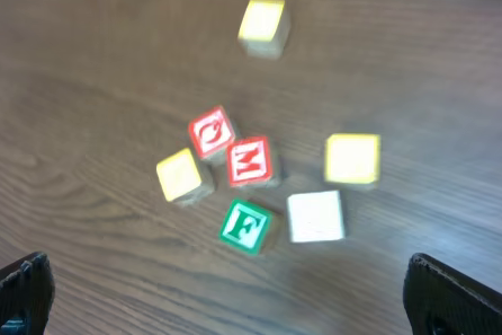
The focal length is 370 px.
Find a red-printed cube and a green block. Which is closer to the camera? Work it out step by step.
Red-printed cube: pixel (213, 131), depth ≈ 27.1 cm
Green block: pixel (248, 220), depth ≈ 24.2 cm
Compare the depths: 24.2 < 27.1
Answer: green block
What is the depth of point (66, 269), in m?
0.316
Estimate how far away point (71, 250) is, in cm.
32.0
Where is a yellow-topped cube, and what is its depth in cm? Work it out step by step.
Pixel: (353, 148)
Endpoints: (325, 160), (378, 160)
Apparent size = 378 - 325 = 53 px
Physical size ≈ 3.2 cm
Depth = focal length * physical size / apparent size = 370 * 3.2 / 53 = 22.3 cm
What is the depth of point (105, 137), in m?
0.344
